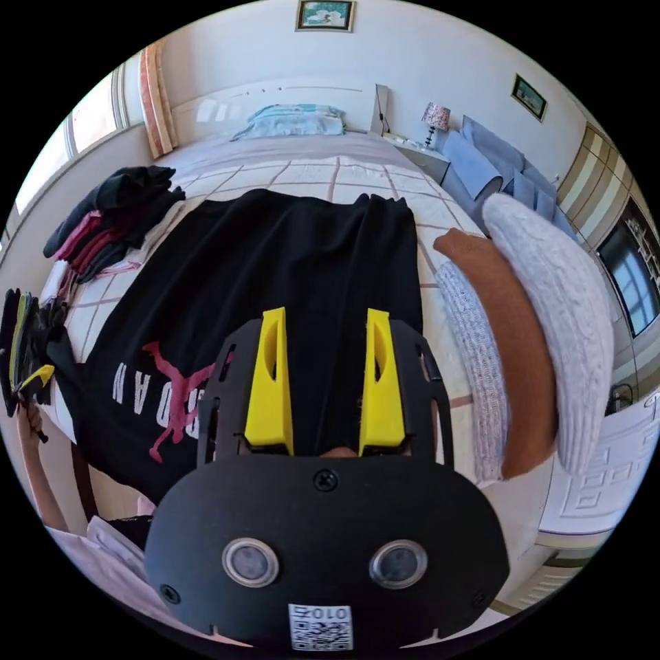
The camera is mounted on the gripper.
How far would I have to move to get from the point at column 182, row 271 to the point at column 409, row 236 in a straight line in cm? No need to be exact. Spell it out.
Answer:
forty-four centimetres
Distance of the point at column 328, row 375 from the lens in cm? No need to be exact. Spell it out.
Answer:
twenty-two centimetres
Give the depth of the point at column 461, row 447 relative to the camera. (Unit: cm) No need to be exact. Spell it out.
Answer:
twenty centimetres
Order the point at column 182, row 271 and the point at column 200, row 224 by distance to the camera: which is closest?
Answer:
the point at column 182, row 271
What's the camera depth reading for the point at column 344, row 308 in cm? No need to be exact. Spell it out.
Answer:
twenty-six centimetres
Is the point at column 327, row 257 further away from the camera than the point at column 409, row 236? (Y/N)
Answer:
N
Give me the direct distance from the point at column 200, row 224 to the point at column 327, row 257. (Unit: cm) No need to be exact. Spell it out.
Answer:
thirty-one centimetres
